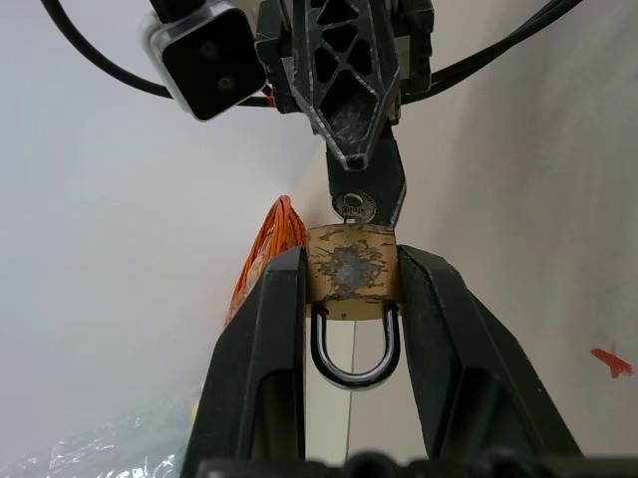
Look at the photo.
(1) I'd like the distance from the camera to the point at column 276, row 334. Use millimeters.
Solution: 65 millimeters.
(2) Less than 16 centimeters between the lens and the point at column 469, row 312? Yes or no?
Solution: Yes.
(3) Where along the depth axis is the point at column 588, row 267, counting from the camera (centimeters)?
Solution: 16.2 centimeters.
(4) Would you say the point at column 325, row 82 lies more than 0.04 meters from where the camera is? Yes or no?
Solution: Yes.
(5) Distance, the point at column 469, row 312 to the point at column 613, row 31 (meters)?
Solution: 0.204 meters.
